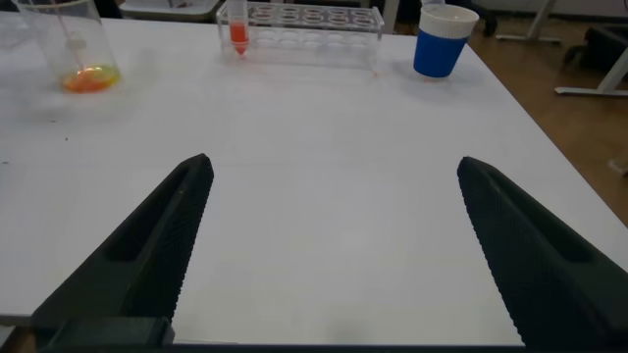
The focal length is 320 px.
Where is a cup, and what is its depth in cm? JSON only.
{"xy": [447, 20], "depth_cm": 41.6}
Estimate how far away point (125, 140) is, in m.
0.35
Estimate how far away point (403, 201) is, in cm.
30.7
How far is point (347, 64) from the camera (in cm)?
50.4
